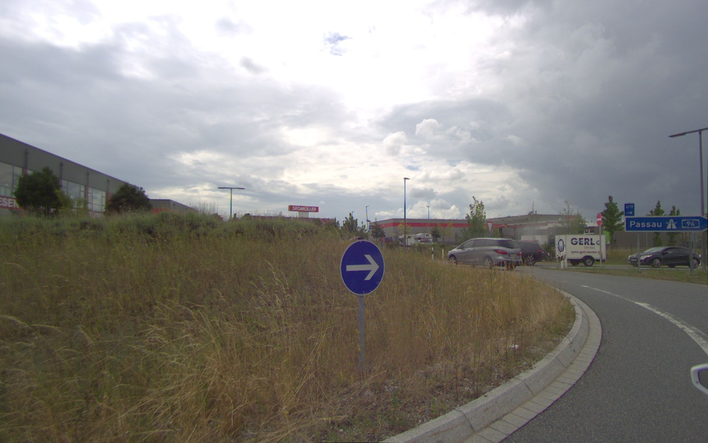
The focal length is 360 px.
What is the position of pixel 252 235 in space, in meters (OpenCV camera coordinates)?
(-2.60, 0.27, 9.03)

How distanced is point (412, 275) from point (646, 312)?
15.1ft

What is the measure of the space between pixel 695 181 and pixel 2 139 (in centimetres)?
5727

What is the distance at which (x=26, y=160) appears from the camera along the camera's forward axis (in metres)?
41.0

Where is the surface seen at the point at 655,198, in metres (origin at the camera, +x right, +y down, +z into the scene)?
(33.60, -2.83, 40.82)

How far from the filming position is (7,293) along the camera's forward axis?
466cm

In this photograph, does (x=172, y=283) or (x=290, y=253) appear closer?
(x=172, y=283)

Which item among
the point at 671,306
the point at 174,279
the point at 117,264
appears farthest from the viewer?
the point at 671,306

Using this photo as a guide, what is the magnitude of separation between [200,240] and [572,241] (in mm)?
24874

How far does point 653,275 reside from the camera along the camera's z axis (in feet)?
48.1

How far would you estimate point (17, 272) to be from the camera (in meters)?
5.26

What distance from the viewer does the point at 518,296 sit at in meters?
7.67

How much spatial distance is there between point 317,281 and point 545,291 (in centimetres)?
555

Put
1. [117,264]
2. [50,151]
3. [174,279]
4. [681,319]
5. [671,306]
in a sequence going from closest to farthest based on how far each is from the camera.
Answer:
1. [174,279]
2. [117,264]
3. [681,319]
4. [671,306]
5. [50,151]

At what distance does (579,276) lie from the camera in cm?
1356

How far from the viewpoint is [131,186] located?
177 ft

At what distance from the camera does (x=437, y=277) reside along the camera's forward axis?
8957 millimetres

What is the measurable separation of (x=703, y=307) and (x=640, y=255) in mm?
20399

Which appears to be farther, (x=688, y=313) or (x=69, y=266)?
(x=688, y=313)

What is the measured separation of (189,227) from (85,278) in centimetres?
305

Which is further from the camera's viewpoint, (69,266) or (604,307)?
(604,307)

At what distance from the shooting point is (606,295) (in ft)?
29.4

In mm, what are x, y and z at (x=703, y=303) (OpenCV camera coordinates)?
(7905, 1738, 8282)
